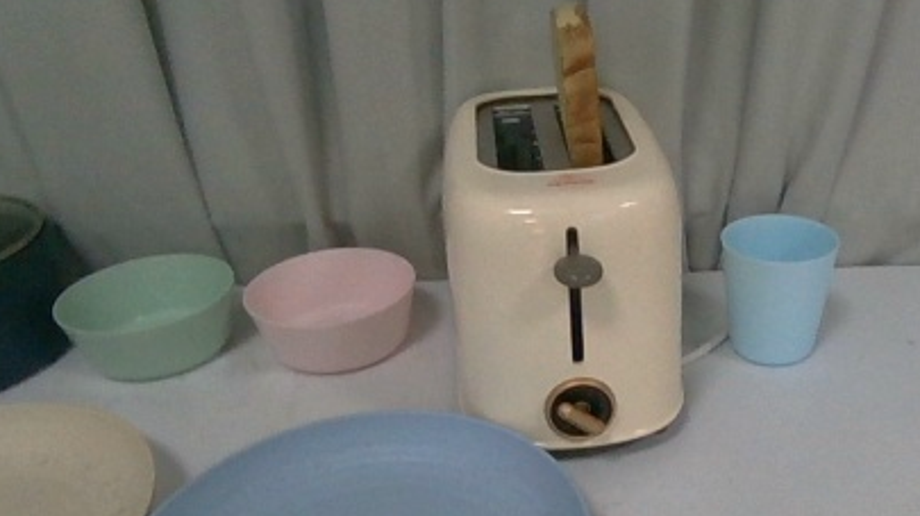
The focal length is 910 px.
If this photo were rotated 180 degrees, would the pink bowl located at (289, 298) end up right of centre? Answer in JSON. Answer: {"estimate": "yes"}
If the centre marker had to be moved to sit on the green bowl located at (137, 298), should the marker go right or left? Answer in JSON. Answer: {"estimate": "left"}
